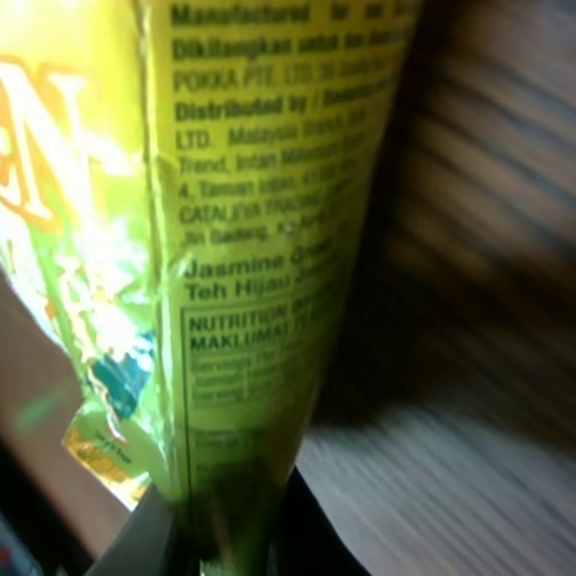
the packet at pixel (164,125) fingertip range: 68 mm
